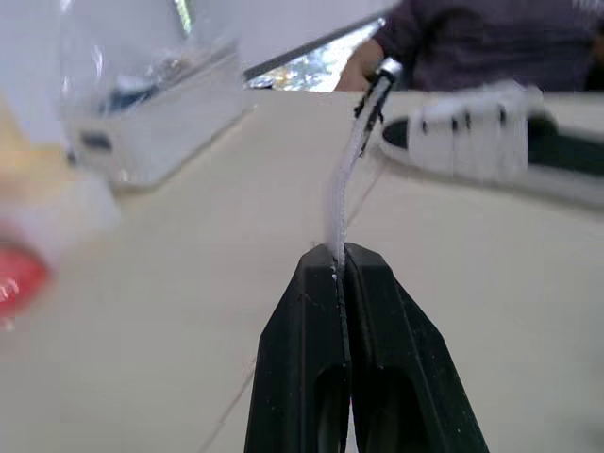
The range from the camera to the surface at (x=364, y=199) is 36.3 centimeters.
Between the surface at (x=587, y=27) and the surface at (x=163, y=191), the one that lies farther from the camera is the surface at (x=587, y=27).
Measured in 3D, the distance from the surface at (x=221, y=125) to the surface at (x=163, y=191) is 13.1 centimeters.
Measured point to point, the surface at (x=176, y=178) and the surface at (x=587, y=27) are 93.7 centimeters apart.
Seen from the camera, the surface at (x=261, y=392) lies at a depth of 5.8 centimeters.
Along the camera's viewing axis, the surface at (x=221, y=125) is 52.6 centimeters out.
